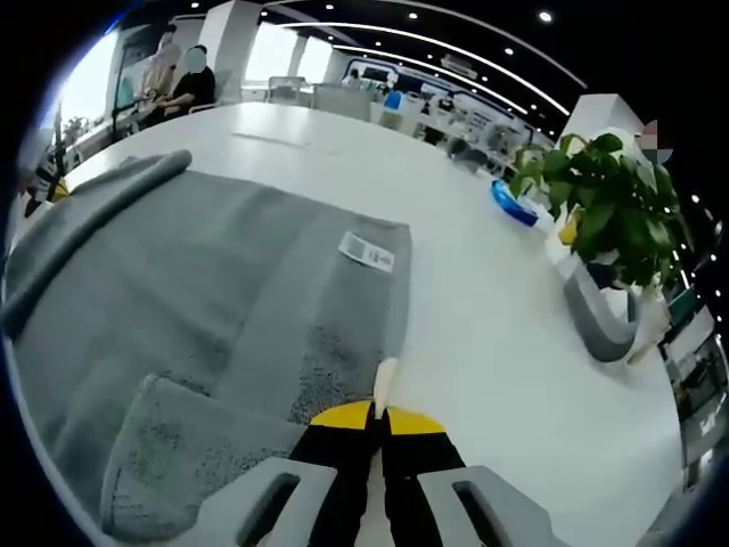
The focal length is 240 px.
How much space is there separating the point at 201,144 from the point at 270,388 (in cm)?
47.4

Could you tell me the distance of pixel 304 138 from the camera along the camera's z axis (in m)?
0.423

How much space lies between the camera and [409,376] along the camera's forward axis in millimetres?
139

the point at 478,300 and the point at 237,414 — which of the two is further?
the point at 478,300

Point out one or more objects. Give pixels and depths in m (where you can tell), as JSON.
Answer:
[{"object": "potted plant", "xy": [598, 217]}, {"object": "towel", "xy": [171, 286], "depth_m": 0.125}]

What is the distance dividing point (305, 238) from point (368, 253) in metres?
0.054

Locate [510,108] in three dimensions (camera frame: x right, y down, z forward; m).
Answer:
(3.405, -4.501, 3.942)

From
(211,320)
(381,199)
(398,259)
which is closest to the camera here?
(211,320)

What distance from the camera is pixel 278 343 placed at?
0.415ft

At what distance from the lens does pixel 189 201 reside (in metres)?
0.186

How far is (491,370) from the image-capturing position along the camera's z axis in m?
0.159

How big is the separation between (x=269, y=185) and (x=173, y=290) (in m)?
0.170

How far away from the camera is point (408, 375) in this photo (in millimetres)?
140

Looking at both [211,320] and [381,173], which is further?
[381,173]

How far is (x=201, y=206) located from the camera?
0.610ft

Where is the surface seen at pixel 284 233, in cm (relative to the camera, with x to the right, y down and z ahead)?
(-7.5, -4.9, 19.1)

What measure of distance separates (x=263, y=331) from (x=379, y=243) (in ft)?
0.418

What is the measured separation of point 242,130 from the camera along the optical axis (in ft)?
1.318
